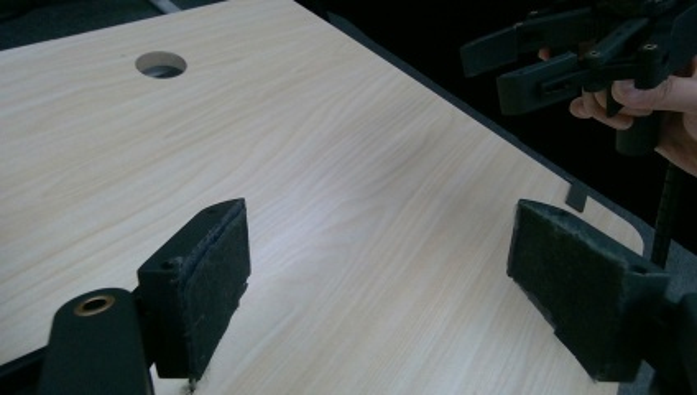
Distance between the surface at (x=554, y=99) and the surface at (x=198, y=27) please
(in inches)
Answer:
16.3 in.
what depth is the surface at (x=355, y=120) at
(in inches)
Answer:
15.8 in.
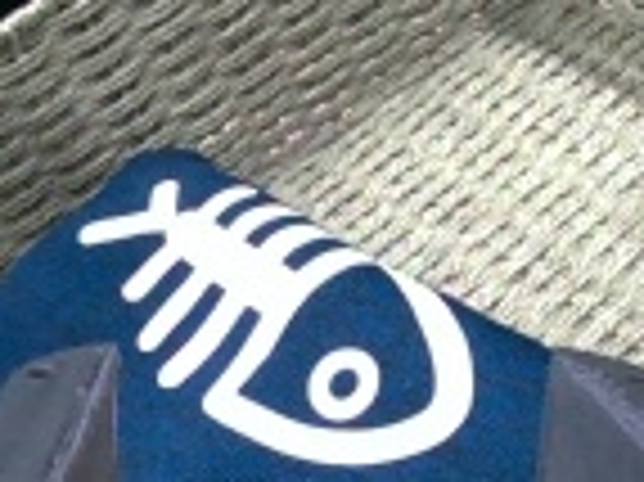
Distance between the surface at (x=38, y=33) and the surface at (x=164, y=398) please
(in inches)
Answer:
5.4 in.
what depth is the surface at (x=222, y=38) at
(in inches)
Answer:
14.8 in.
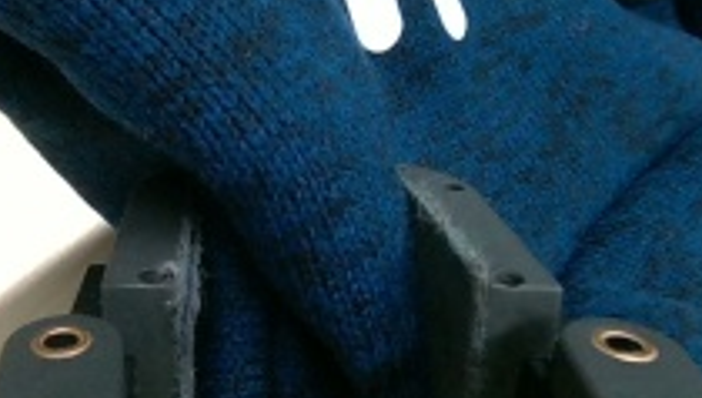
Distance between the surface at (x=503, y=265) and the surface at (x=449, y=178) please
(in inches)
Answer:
1.0 in.
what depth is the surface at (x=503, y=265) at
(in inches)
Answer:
3.1 in.
